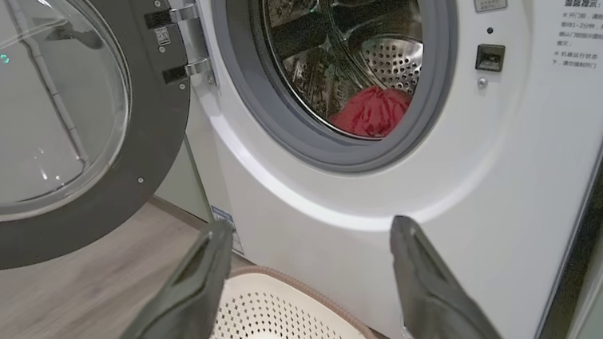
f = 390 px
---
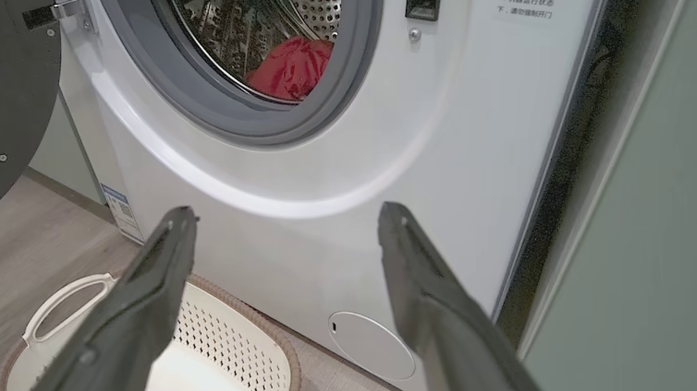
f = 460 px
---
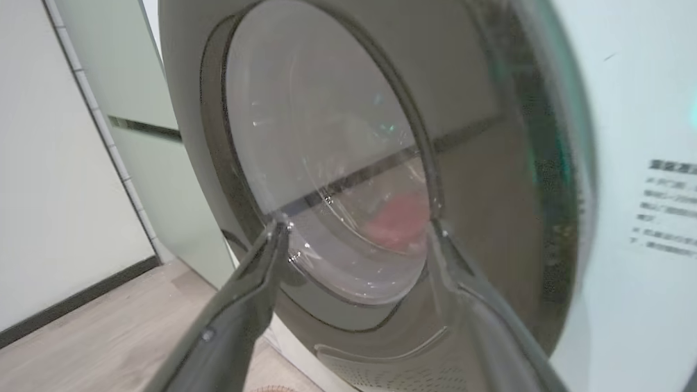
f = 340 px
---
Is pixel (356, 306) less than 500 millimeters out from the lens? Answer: yes
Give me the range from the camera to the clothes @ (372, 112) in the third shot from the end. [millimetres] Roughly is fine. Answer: 623 millimeters
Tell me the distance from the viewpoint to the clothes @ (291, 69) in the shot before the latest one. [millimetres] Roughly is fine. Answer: 585 millimeters
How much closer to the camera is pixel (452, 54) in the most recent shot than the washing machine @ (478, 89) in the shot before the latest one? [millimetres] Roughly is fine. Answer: 132 millimeters
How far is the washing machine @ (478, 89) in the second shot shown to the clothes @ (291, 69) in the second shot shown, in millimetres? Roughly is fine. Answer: 345 millimeters
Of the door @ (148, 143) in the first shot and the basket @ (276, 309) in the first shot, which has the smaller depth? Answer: the door
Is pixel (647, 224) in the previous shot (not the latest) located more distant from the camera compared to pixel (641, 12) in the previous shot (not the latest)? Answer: yes
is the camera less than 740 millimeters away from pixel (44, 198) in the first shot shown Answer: yes
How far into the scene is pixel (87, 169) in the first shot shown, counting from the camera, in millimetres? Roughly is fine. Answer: 504 millimeters
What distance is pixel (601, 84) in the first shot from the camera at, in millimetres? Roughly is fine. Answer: 269 millimeters
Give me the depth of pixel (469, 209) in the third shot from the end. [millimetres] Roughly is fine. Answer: 394 millimeters
